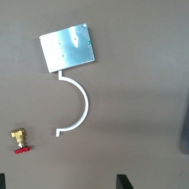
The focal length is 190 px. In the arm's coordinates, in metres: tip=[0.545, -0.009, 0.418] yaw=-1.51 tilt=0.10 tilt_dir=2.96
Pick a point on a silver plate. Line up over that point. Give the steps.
Silver plate: at (67, 47)
Going straight down, the gripper lands at: (72, 108)
Offset right in the picture ≈ -0.009 m
Offset up in the picture ≈ 0.173 m
Picture right, in the arm's axes = (cos(yaw), sin(yaw)) = (cos(-1.51), sin(-1.51)) = (0.061, -0.998)
Picture up, in the arm's axes = (-sin(yaw), cos(yaw)) = (0.998, 0.061)
Move = offset right · picture right + offset up · picture up = -0.009 · (0.061, -0.998) + 0.173 · (0.998, 0.061) = (0.172, 0.020) m
Target = tip + move = (0.545, -0.009) + (0.172, 0.020) = (0.717, 0.011) m
Distance to move = √(0.172² + 0.020²) = 0.173 m
Lined up to begin with (within 0.02 m)? 0.173 ≥ 0.02, so no
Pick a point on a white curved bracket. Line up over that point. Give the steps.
White curved bracket: at (86, 103)
Going straight down, the gripper lands at: (72, 108)
Offset right in the picture ≈ 0.043 m
Offset up in the picture ≈ 0.016 m
Picture right, in the arm's axes = (cos(yaw), sin(yaw)) = (cos(-1.51), sin(-1.51)) = (0.061, -0.998)
Picture up, in the arm's axes = (-sin(yaw), cos(yaw)) = (0.998, 0.061)
Move = offset right · picture right + offset up · picture up = 0.043 · (0.061, -0.998) + 0.016 · (0.998, 0.061) = (0.019, -0.042) m
Target = tip + move = (0.545, -0.009) + (0.019, -0.042) = (0.564, -0.051) m
Distance to move = √(0.019² + (-0.042)²) = 0.046 m
Lined up to begin with (within 0.02 m)? 0.046 ≥ 0.02, so no
